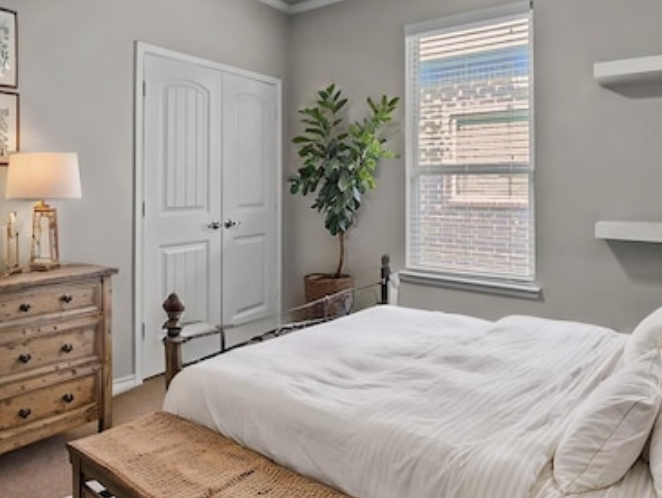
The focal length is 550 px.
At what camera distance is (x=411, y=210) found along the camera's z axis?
418cm

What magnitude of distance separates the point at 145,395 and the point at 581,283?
2.81 metres

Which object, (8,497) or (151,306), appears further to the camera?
(151,306)

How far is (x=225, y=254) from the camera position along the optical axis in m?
4.36

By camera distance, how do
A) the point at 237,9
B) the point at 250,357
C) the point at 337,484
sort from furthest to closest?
the point at 237,9, the point at 250,357, the point at 337,484

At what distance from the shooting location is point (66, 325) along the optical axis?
9.28 feet

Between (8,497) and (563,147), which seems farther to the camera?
(563,147)

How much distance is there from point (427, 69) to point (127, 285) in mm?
2595

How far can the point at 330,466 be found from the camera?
5.51 ft

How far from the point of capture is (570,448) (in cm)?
143

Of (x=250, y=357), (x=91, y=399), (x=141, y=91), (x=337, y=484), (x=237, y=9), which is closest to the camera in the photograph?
(x=337, y=484)

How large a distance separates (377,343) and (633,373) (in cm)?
106

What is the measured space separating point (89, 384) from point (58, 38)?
6.39ft

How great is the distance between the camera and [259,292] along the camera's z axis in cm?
471

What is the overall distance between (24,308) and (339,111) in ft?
8.98

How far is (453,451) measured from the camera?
152 centimetres

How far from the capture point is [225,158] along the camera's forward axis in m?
4.26

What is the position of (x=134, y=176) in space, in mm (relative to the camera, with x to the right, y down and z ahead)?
(-1295, -490, 3628)

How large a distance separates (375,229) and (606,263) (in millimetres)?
1673

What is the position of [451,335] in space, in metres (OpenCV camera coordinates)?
(0.54, 0.38, 2.55)

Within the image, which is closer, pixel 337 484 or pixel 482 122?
pixel 337 484

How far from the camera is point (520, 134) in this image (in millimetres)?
3661

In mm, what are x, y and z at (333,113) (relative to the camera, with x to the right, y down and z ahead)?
(23, -1120, 4418)
